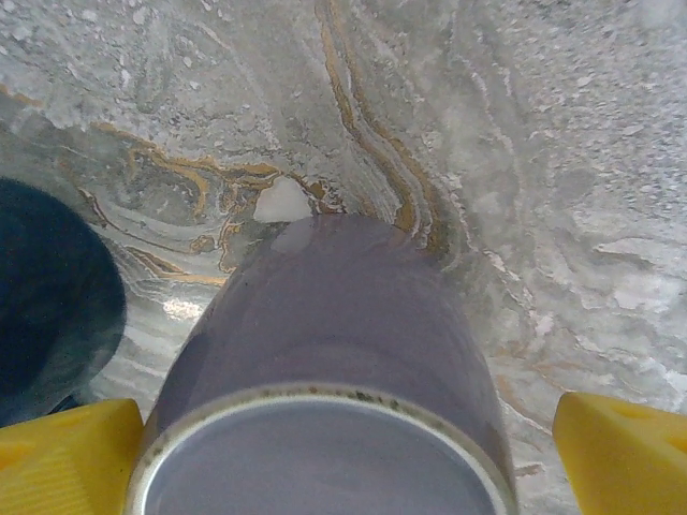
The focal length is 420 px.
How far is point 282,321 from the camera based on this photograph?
0.271ft

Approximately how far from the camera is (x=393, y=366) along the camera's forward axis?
0.239 feet

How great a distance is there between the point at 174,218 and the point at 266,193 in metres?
0.035

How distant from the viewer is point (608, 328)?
6.10 inches

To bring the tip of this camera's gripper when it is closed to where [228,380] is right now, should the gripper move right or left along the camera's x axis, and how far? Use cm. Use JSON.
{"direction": "left", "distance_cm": 2.1}

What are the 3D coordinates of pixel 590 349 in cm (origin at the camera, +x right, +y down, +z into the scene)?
(9.4, 3.5, 15.8)

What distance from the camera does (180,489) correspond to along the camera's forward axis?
0.075 m

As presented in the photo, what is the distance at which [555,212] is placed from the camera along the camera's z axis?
141mm

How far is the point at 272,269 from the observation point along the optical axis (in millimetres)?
107

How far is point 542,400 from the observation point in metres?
0.166

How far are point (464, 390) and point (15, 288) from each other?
121 millimetres

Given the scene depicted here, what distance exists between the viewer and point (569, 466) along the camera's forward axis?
0.089m

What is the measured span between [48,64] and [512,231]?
0.529 ft

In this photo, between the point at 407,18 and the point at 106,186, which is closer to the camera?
the point at 407,18

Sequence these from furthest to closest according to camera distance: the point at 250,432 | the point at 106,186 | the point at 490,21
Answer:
the point at 106,186, the point at 490,21, the point at 250,432

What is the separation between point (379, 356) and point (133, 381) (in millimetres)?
139

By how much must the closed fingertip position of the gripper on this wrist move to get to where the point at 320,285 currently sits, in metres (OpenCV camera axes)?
(-0.007, -0.029, 0.001)

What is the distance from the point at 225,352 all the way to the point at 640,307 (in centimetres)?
15.0

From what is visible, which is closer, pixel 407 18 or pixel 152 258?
pixel 407 18

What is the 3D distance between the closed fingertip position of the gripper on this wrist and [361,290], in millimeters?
28

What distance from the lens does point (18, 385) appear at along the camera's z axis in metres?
0.112

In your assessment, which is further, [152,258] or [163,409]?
[152,258]

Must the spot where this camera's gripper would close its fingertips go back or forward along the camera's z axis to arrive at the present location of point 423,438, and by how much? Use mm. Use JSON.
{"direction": "back", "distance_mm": 25}

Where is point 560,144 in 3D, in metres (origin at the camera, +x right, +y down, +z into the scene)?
(0.070, -0.037, 0.134)

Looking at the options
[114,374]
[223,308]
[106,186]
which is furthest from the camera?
[114,374]

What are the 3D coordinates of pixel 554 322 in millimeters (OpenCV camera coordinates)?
(78, 24, 155)

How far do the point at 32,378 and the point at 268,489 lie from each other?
8.6 centimetres
